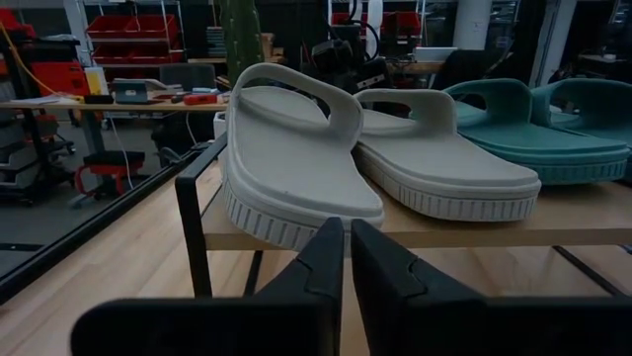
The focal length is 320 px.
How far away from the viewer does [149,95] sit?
2.263 meters

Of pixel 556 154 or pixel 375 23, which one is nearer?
pixel 556 154

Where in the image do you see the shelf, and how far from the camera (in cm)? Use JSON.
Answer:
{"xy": [474, 227], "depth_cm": 21.3}

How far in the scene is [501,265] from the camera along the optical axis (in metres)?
0.403

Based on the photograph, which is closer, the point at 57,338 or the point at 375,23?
the point at 57,338

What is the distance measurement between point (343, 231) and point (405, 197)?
14.2 cm

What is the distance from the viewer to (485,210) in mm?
205

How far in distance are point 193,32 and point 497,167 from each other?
545.4 cm

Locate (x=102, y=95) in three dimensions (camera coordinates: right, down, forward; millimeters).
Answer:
(-1514, -600, 2220)

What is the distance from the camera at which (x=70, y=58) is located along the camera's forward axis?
2.737 metres

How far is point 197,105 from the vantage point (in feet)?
6.937

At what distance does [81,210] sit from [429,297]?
3.182 m

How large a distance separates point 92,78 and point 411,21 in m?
3.428

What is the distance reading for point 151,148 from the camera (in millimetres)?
3196

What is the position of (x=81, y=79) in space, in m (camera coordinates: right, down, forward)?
(-1.876, -0.804, 2.507)

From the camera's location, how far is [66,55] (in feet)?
8.883

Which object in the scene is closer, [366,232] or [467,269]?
[366,232]

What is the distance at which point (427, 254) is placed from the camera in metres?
0.425
